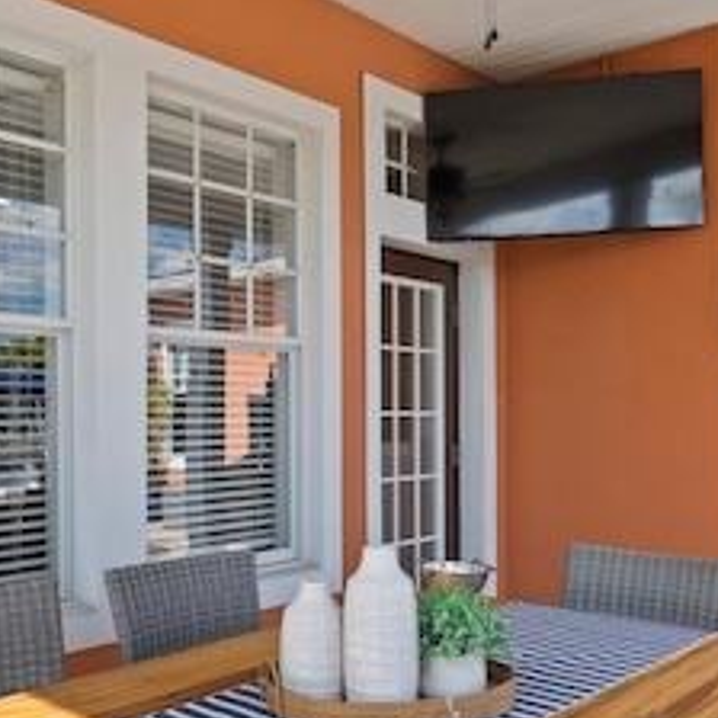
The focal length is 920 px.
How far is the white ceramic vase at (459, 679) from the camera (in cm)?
174.0
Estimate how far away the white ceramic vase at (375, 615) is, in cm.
170.3
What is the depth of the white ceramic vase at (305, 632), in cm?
174.0
